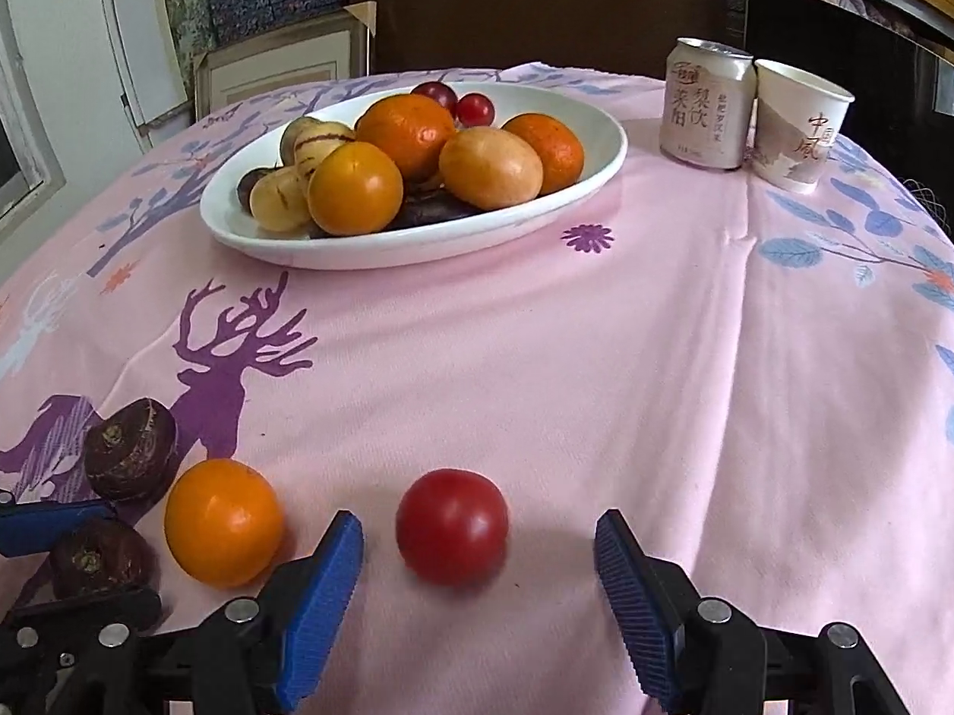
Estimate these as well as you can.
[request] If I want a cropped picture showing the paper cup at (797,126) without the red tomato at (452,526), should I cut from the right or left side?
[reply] Left
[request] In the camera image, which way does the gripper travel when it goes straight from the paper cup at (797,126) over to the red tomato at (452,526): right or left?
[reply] Left
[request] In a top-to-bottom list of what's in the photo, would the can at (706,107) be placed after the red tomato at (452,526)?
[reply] No
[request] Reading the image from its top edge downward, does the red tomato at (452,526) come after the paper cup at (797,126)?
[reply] Yes
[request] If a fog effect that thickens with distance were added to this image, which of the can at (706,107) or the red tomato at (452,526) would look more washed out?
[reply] The can
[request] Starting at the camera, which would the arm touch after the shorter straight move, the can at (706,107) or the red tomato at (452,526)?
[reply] The red tomato
